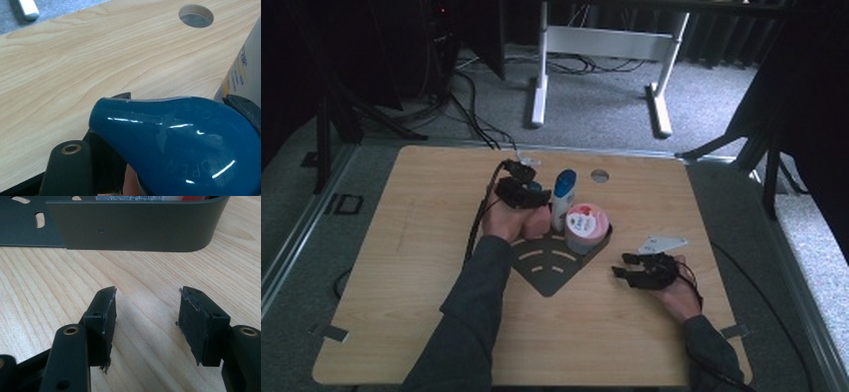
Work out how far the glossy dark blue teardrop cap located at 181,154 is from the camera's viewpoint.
about 2.7 inches
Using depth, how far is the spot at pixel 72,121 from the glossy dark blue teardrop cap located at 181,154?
about 6.9 inches
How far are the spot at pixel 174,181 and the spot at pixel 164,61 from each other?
about 8.3 inches
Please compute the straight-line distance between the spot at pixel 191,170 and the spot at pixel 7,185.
about 7.4 inches
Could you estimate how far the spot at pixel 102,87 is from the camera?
about 9.7 inches
